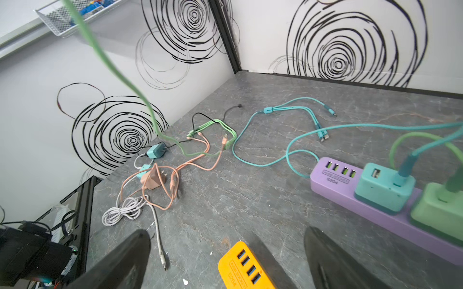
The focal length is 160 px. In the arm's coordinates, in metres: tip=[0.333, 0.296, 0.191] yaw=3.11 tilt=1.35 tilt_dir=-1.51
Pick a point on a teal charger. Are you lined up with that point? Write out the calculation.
Teal charger: pixel (384, 190)
Going straight down, the gripper lands: below the picture
Offset right in the picture ≈ 0.139 m
Offset up in the picture ≈ 0.058 m
Picture right, in the arm's axes = (cos(yaw), sin(yaw)) = (cos(3.11), sin(3.11)) = (-1.000, 0.032)
Picture up, in the arm's axes = (-sin(yaw), cos(yaw)) = (-0.032, -1.000)
Move = offset right * picture right + offset up * picture up = 0.139 * (-1.000, 0.032) + 0.058 * (-0.032, -1.000) = (-0.141, -0.054) m
Goal = tip + move = (0.333, 0.296) + (-0.141, -0.054) = (0.192, 0.242) m
Distance to move = sqrt((-0.141)^2 + (-0.054)^2) = 0.151 m
Lined up (within 0.02 m)? 0.151 >= 0.02, so no
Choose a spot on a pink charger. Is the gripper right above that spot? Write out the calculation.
Pink charger: pixel (153, 181)
Going straight down, the gripper lands: below the picture
Offset right in the picture ≈ -0.254 m
Offset up in the picture ≈ 0.214 m
Picture right, in the arm's axes = (cos(yaw), sin(yaw)) = (cos(3.11), sin(3.11)) = (-1.000, 0.032)
Picture up, in the arm's axes = (-sin(yaw), cos(yaw)) = (-0.032, -1.000)
Move = offset right * picture right + offset up * picture up = -0.254 * (-1.000, 0.032) + 0.214 * (-0.032, -1.000) = (0.247, -0.222) m
Goal = tip + move = (0.333, 0.296) + (0.247, -0.222) = (0.580, 0.074) m
Distance to move = sqrt(0.247^2 + (-0.222)^2) = 0.332 m
Lined up (within 0.02 m)? 0.332 >= 0.02, so no
